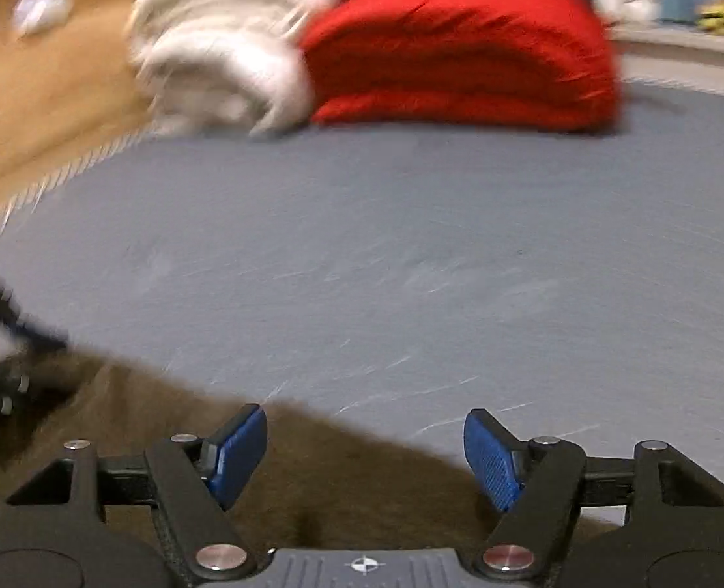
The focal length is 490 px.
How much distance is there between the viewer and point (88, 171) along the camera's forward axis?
3.427 feet

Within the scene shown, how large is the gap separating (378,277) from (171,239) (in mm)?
318

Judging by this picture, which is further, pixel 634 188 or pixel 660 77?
pixel 660 77

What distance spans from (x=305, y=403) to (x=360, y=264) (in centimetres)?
18.2

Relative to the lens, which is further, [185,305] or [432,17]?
[432,17]

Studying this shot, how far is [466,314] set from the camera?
382mm

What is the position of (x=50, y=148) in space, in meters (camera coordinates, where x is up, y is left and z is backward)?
(0.357, 0.757, -0.971)

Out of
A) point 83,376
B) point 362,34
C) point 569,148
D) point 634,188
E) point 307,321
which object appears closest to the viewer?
point 83,376

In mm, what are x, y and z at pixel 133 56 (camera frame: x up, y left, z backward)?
(623, 599, -1066)

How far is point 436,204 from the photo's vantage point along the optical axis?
0.561 m

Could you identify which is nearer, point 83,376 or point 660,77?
point 83,376

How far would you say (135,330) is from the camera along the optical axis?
0.447 meters

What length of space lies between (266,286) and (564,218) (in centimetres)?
31.9

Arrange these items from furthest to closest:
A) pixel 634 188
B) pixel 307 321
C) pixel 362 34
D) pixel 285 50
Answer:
pixel 285 50 → pixel 362 34 → pixel 634 188 → pixel 307 321

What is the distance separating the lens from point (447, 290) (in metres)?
0.412

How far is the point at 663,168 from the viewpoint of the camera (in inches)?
22.37

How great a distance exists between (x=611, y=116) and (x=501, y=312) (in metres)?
0.539

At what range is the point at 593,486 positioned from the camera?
0.267 ft

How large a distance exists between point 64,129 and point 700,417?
129.3 cm

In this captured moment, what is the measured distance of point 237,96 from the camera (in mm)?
979

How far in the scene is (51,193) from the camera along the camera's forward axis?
0.974m

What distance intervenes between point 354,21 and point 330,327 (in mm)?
627

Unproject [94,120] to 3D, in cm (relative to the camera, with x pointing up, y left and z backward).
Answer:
(44.2, 67.8, -104.7)
